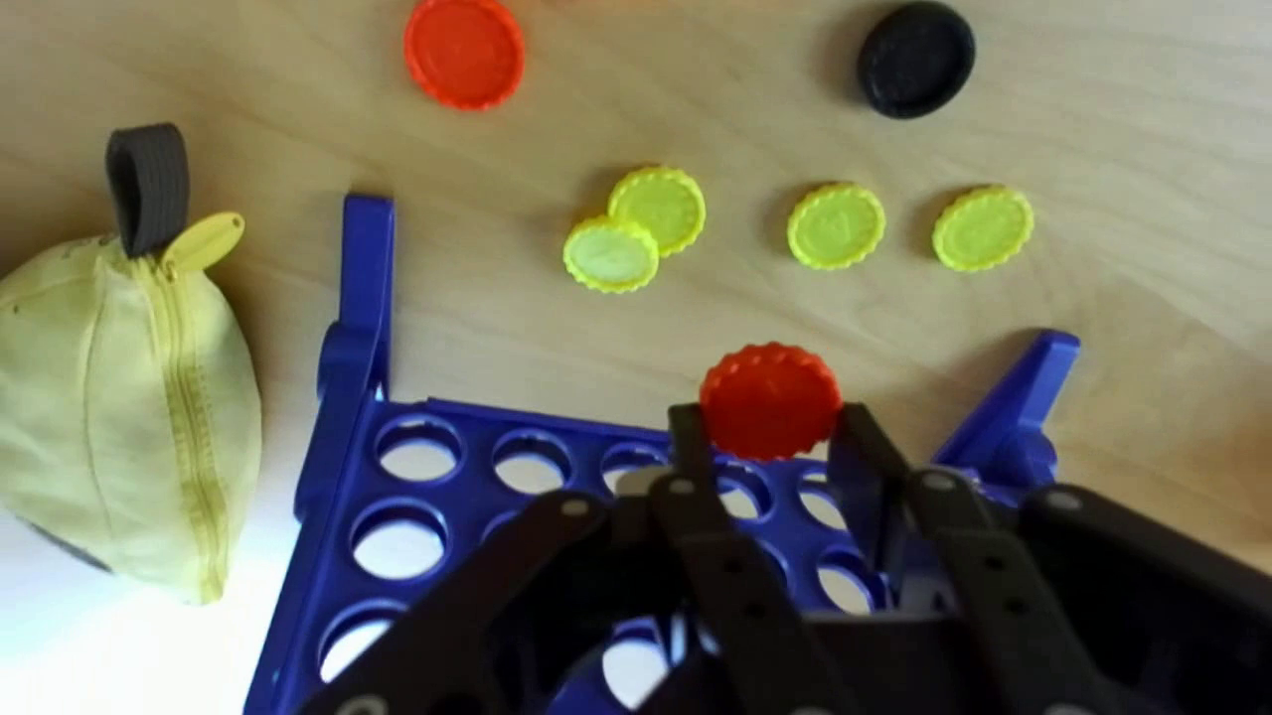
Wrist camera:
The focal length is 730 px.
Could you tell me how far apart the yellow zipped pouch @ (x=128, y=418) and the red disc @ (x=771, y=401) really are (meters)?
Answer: about 0.220 m
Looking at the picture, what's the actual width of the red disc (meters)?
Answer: about 0.031 m
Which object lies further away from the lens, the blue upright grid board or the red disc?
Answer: the blue upright grid board
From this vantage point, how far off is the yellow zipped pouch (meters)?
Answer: about 0.248 m
